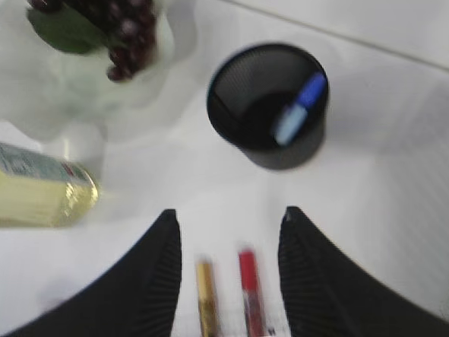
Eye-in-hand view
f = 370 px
Q1. How far ahead of the fingertips is the blue glue pen at [298, 109], measured along the gripper's pointing direction?
A1. 135 mm

Q2. Exercise: find the lateral displacement from the fingertips to the blue glue pen at [298, 109].
A2. Right: 50 mm

